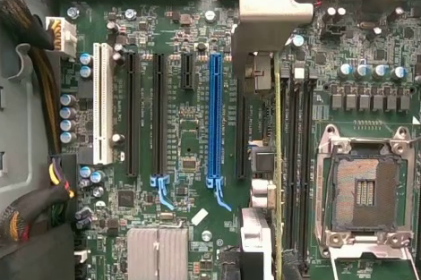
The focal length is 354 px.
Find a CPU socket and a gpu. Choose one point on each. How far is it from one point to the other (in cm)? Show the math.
CPU socket: at (368, 188), depth ≈ 27.1 cm
Gpu: at (261, 73), depth ≈ 13.6 cm
Offset in the image plane ≈ 10.8 cm
Depth offset = 27.1 - 13.6 = 13.5 cm
Distance = √(offset in the image plane² + depth offset²) = √(10.8² + 13.5²) = 17.3 cm
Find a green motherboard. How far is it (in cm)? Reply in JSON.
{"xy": [175, 162], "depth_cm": 26.7}
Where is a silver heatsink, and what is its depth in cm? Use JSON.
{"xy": [158, 255], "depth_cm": 26.6}
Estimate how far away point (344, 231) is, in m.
0.271
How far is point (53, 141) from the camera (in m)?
0.256
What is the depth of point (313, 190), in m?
0.270
